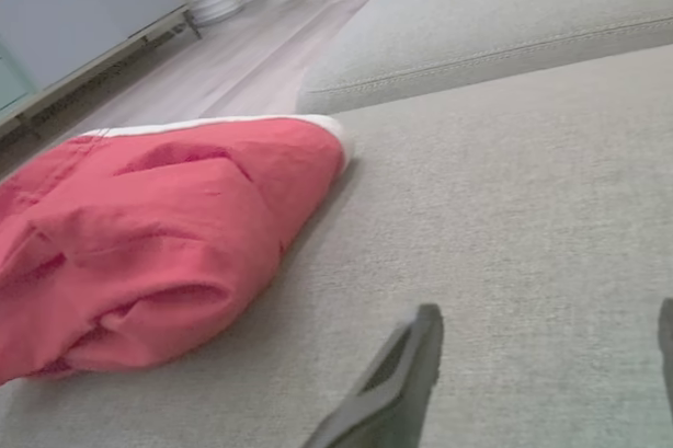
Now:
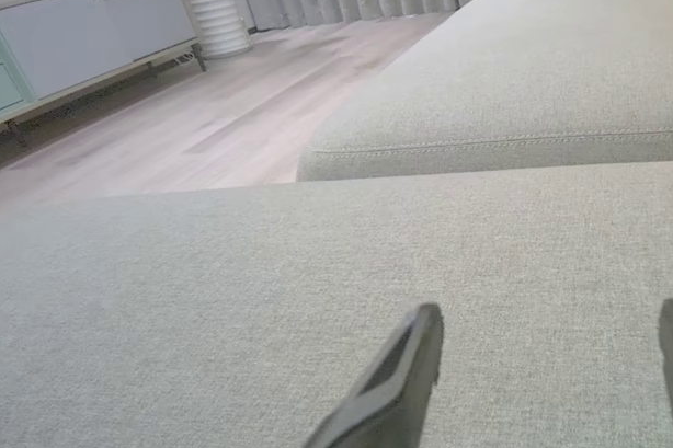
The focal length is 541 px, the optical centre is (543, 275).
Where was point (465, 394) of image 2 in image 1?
[482, 308]
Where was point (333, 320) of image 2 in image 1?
[334, 249]
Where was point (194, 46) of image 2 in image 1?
[186, 14]
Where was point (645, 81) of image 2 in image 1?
out of view
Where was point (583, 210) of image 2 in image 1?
[597, 101]
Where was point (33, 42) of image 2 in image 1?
[26, 31]
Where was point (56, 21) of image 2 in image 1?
[44, 6]
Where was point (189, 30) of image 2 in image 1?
out of view
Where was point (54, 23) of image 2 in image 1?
[42, 9]
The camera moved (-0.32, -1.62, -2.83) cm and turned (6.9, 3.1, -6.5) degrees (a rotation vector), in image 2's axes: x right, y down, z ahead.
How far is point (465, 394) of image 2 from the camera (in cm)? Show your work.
Same point in image 1: (482, 308)
Lens distortion: small
Corrected for the turn = (482, 308) rotated by (-6.9, -3.1, 6.5) degrees = (444, 366)
Shift in y = 366 - 394 = -28 px
Pixels from centre = 366 - 275 = 91 px
Depth = (focal length * move down - pixels from centre * move ahead) / shift = (541 * (-1.62) - 91 * (-2.83)) / (-28) = (-876.42 - (-257.53)) / (-28) = -618.89 / (-28) = 22.1 cm
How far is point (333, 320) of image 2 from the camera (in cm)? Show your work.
Same point in image 1: (334, 249)
Lens distortion: small
Corrected for the turn = (334, 249) rotated by (-6.9, -3.1, 6.5) degrees = (301, 289)
Shift in x = 301 - 333 = -32 px
Pixels from centre = 301 - 543 = -242 px
Depth = (focal length * move right - pixels from centre * move ahead) / shift = (541 * (-0.32) - (-242) * (-2.83)) / (-32) = (-173.12 - 684.86) / (-32) = -857.98 / (-32) = 26.8 cm
